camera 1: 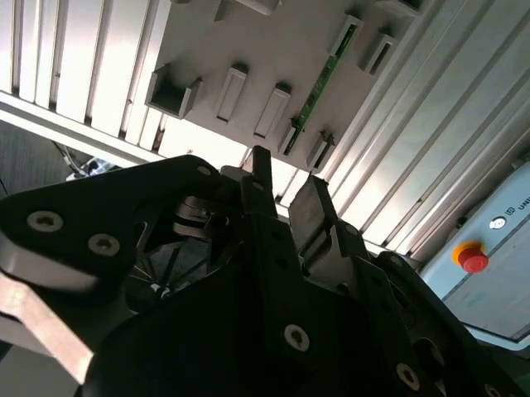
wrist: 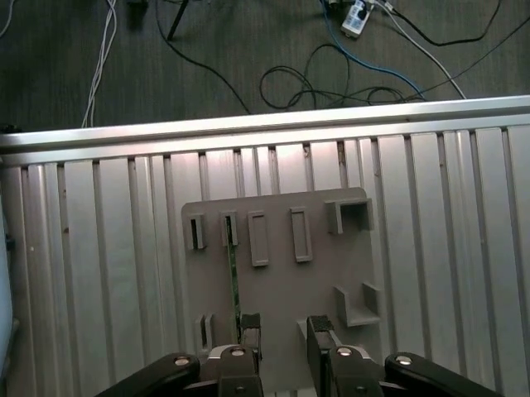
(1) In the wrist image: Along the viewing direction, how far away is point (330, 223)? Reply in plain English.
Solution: Seen from the camera, point (330, 223) lies at a depth of 0.356 m.
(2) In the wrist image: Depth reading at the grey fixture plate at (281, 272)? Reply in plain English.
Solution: Measured from the camera, the grey fixture plate at (281, 272) is 0.363 m away.
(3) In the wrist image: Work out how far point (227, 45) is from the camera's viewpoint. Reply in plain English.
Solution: As far as I can tell, point (227, 45) is 1.232 m from the camera.
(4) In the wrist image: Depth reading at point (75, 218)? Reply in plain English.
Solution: The estimated depth of point (75, 218) from the camera is 0.363 m.
